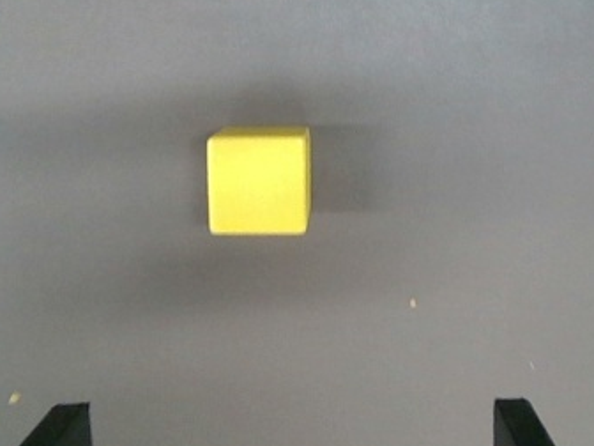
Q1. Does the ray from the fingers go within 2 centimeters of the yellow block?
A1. nope

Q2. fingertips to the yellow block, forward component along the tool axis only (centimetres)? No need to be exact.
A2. about 18 centimeters

